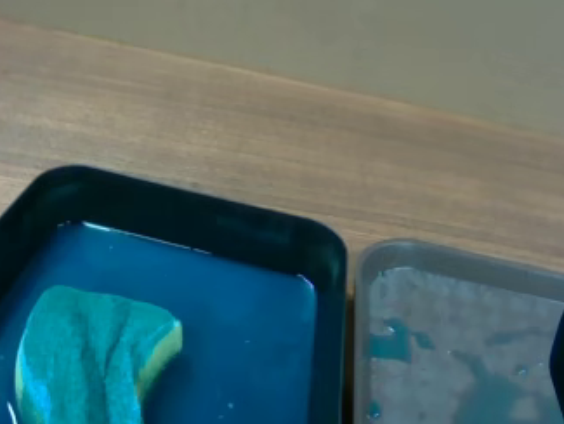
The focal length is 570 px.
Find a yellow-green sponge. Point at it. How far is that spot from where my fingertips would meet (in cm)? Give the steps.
Where the fingertips would meet: pixel (267, 340), depth ~ 9.5 cm
Yellow-green sponge: pixel (101, 339), depth ~ 25.0 cm
Ahead = object depth - fingertip depth = 25.0 - 9.5 = 15.5 cm
Right of the fingertips ~ -7.6 cm
Down from the fingertips ~ 5.5 cm
Total distance = sqrt(ahead**2 + right**2 + down**2) = sqrt(15.5**2 + (-7.6)**2 + 5.5**2) = 18.1 cm
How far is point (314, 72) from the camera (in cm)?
61.6
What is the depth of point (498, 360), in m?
0.324
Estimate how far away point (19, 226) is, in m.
0.310
